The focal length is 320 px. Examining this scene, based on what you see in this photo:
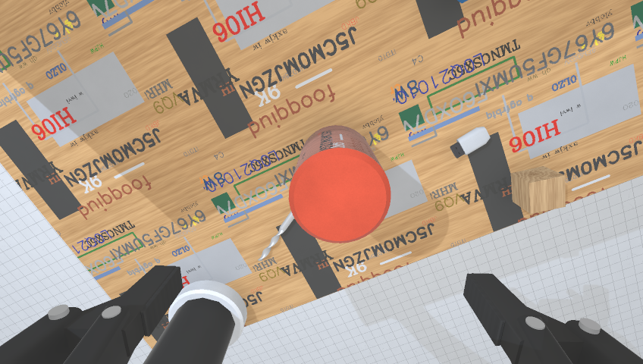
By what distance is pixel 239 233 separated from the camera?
1.181ft

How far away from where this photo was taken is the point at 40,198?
350mm

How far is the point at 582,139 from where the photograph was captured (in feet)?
1.05

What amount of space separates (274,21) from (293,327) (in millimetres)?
1171

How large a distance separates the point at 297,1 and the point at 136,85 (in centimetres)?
17.4

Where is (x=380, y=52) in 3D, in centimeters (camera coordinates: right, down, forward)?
(5.5, -12.0, 29.7)

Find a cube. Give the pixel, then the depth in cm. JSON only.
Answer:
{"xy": [538, 189], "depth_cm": 30.3}

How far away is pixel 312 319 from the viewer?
1.21m

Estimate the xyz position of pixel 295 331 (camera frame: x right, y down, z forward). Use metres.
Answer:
(-0.101, 0.575, 1.229)

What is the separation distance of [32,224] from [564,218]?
1806 mm

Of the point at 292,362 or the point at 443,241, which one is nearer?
the point at 443,241

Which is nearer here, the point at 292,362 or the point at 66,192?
the point at 66,192

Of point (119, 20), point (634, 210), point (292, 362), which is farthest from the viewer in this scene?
point (292, 362)

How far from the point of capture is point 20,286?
1184mm

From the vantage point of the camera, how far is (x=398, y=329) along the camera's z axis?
1.22m

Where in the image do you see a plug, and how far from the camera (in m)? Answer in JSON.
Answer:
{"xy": [470, 142], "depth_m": 0.313}

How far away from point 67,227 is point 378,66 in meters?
0.38

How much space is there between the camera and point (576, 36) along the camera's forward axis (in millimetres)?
289

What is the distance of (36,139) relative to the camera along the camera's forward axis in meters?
0.33

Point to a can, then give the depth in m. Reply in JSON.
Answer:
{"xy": [338, 186], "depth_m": 0.223}
